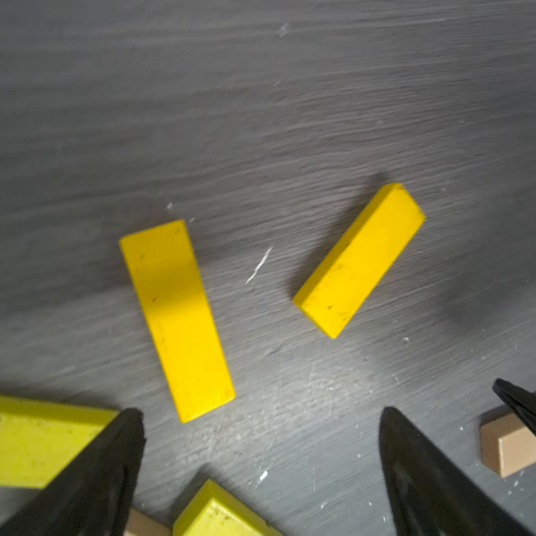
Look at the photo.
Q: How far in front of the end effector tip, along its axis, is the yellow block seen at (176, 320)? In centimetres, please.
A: Around 5.4 cm
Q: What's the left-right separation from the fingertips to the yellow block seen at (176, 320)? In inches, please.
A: 1.4 in to the left
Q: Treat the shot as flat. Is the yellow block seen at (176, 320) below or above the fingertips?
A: Above
